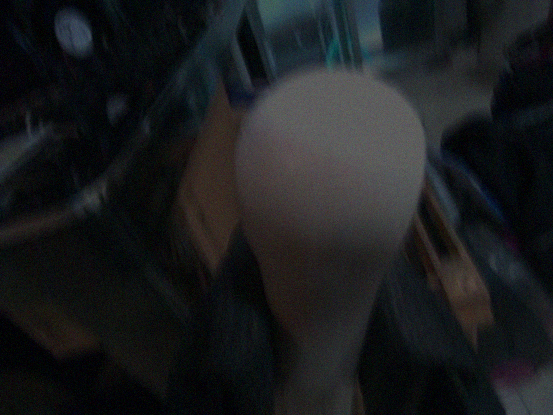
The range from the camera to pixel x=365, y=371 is 7.1 centimeters.
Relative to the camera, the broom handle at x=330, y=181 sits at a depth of 5.4 centimeters.
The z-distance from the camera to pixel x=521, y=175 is 57.6 centimeters.
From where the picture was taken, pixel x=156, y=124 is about 30.7 centimeters away.
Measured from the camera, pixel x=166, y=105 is 33.8 centimeters away.
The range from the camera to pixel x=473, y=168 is 63.6 centimeters.
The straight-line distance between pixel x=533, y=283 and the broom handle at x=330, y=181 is 62.3 centimeters.
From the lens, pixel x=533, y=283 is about 53.1 centimeters away.
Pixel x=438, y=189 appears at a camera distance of 53.3 centimeters.
